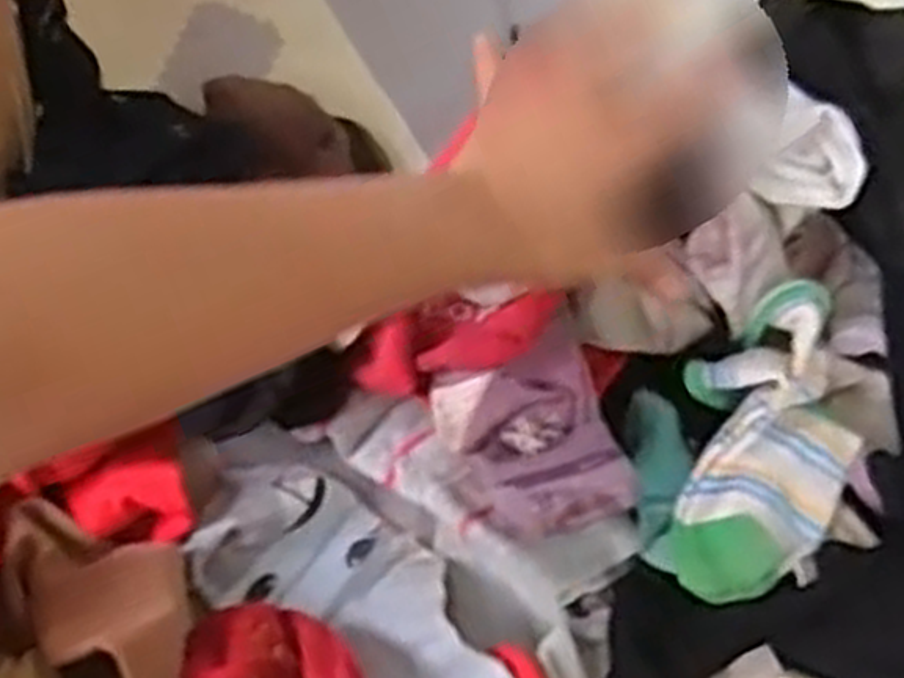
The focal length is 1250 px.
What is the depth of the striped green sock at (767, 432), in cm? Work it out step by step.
Edge pixels: (798, 281), (749, 602)
Real size ≈ 14.6 cm
Apparent size = √((798 - 749)² + (602 - 281)²) = 325 px
Depth = focal length · real size / apparent size = 1250 · 14.6 / 325 = 56.2 cm
